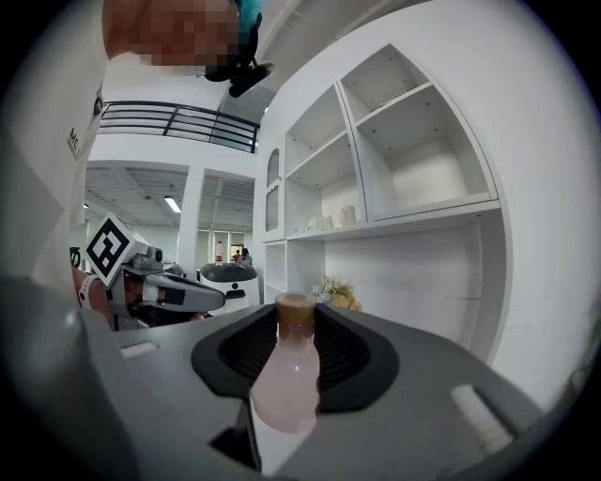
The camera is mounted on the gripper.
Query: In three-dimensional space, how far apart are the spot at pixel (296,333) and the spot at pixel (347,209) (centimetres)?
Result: 46.0 cm
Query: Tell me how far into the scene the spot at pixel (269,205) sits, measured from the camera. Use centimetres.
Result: Approximately 82.4 cm.
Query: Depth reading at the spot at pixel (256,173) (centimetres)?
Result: Estimated at 192.2 cm.
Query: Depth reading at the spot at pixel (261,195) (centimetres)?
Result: About 166.8 cm.
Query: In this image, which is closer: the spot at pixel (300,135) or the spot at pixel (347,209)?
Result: It's the spot at pixel (347,209).
